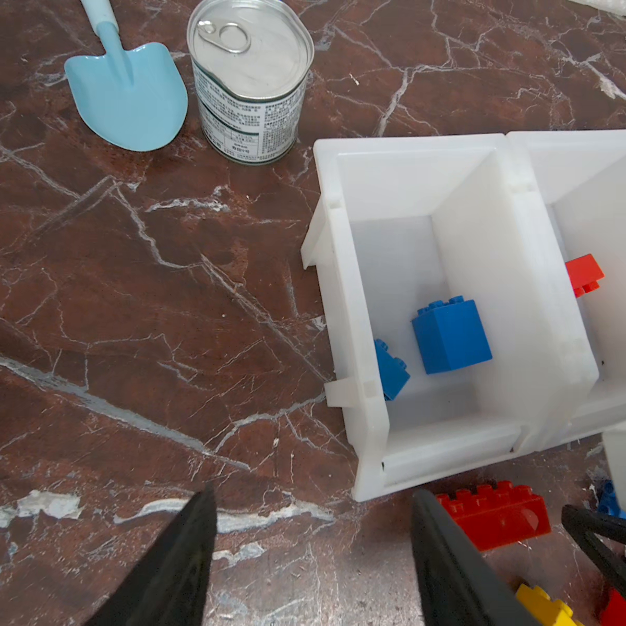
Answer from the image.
Query: In the camera's view, would moving the gripper a little to the left bring it sideways nearer to the blue lego seen at column 448, row 329?
Result: no
Query: Should the camera pan right to bring the blue lego seen at column 448, row 329 to the centre of the shot?
Result: yes
